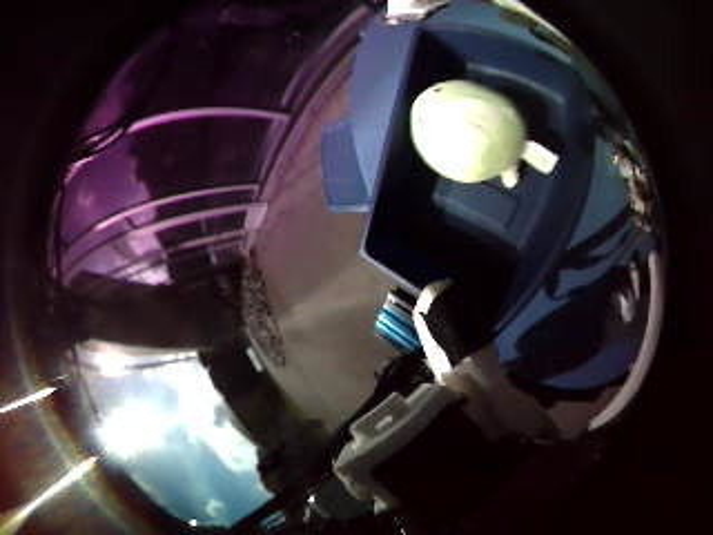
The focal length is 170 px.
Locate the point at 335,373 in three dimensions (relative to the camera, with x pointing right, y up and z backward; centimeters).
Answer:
(-35.2, -187.4, -254.4)

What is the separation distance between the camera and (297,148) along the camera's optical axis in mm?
1594

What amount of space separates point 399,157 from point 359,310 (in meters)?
1.602

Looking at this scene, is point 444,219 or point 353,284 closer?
point 444,219

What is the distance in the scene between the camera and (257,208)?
2359 mm

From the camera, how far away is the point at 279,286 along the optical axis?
118.01 inches

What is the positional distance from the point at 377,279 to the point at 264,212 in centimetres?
227.9

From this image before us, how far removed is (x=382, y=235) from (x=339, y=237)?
1.303 metres

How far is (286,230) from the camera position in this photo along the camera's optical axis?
2242 millimetres

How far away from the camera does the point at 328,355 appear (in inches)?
98.05

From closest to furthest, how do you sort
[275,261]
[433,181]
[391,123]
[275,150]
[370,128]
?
[391,123] → [433,181] → [370,128] → [275,150] → [275,261]

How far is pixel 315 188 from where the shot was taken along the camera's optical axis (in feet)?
5.219

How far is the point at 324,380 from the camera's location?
9.796 ft

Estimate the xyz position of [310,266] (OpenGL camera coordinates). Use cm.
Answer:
(-56.1, -4.5, -205.7)

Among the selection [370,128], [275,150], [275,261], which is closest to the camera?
[370,128]

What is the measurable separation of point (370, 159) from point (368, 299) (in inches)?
53.44

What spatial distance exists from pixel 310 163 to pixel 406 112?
5.453 ft

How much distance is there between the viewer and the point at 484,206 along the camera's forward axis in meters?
0.209

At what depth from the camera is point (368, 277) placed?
1471 mm

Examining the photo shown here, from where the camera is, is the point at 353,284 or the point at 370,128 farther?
the point at 353,284

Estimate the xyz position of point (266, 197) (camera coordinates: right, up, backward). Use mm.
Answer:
(-1313, 957, -2203)

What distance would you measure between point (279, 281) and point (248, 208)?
4.567 ft
